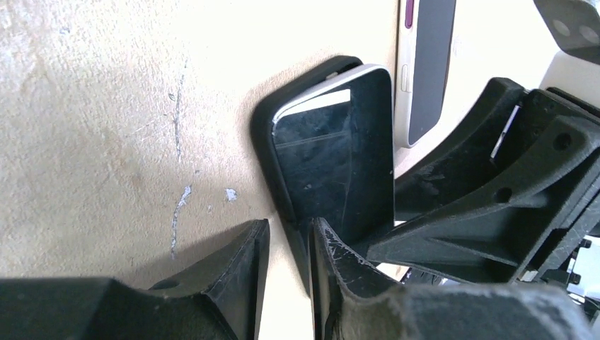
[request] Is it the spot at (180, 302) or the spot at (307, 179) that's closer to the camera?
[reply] the spot at (180, 302)
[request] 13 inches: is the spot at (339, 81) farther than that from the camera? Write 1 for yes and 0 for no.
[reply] 0
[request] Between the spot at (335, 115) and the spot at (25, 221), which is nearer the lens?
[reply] the spot at (25, 221)
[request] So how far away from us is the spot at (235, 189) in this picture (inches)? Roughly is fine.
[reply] 5 inches
